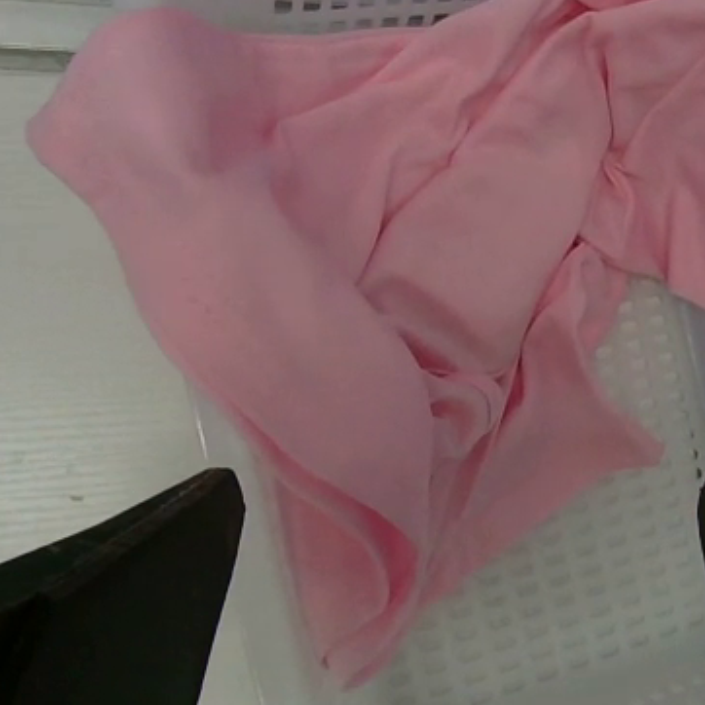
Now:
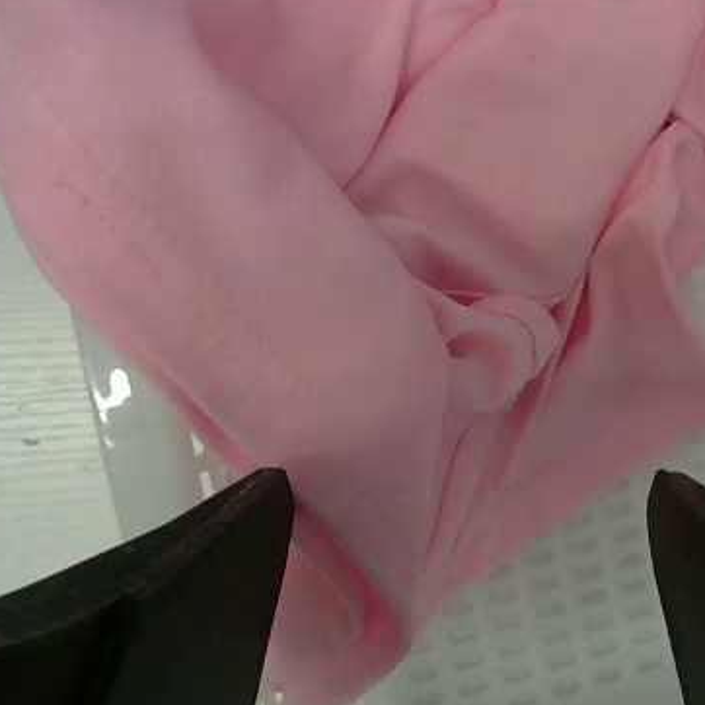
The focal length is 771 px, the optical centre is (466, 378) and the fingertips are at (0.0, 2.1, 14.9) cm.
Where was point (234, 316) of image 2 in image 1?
[300, 386]
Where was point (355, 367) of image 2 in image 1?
[377, 420]
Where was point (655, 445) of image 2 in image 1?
[575, 485]
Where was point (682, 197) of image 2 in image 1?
[588, 296]
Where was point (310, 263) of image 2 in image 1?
[346, 349]
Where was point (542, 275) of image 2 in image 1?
[489, 356]
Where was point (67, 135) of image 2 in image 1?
[195, 266]
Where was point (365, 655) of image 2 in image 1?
[389, 628]
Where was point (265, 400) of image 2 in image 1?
[324, 445]
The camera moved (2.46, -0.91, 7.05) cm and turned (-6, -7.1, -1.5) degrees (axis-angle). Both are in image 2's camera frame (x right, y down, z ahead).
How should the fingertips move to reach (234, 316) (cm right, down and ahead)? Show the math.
Same point in image 1: (300, 386)
Lens distortion: small
Without the rotation = (300, 386) rotated by (6, 7.1, 1.5) degrees = (398, 302)
Disparity in x = 398 − 234 = 164 px
Pixels from centre = 398 − 466 = -68 px
Depth = (focal length × move right − pixels from centre × move ahead) ÷ disparity = (771 × 2.46 − (-68) × 7.05) ÷ 164 = (1896.66 − (-479.4)) ÷ 164 = 2376.06 ÷ 164 = 14.5 cm
Right of the camera = (x − centre x) × depth ÷ focal length = (234 − 466) × 14.5 ÷ 771 = -4.4 cm
Down from the camera = (y − centre y) × depth ÷ focal length = (316 − 378) × 14.5 ÷ 771 = -1.2 cm
Offset = (right, down, depth) − fingertips = (-4.4, -1.2, 14.5) − (0.0, 2.1, 14.9) = (-4.4, -3.3, -0.4) cm
Between the fingers? no
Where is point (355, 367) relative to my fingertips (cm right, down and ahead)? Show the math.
Same point in image 1: (377, 420)
Lens distortion: small
Without the rotation = (377, 420) rotated by (6, 7.1, 1.5) degrees = (473, 338)
Disparity in x = 473 − 355 = 118 px
Pixels from centre = 473 − 466 = 7 px
Depth = (focal length × move right − pixels from centre × move ahead) ÷ disparity = (771 × 2.46 − 7 × 7.05) ÷ 118 = (1896.66 − 49.35) ÷ 118 = 1847.31 ÷ 118 = 15.7 cm
Right of the camera = (x − centre x) × depth ÷ focal length = (355 − 466) × 15.7 ÷ 771 = -2.3 cm
Down from the camera = (y − centre y) × depth ÷ focal length = (367 − 378) × 15.7 ÷ 771 = -0.2 cm
Offset = (right, down, depth) − fingertips = (-2.3, -0.2, 15.7) − (0.0, 2.1, 14.9) = (-2.3, -2.3, 0.8) cm
Between the fingers? no
